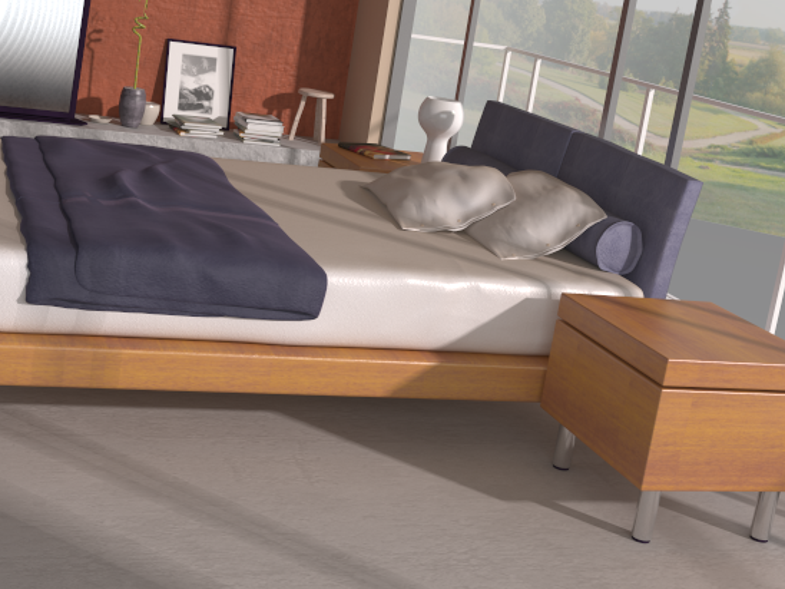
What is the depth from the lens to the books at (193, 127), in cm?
809.1
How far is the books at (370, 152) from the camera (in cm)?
635.6
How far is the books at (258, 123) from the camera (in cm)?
817.3
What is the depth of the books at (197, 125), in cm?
807.4
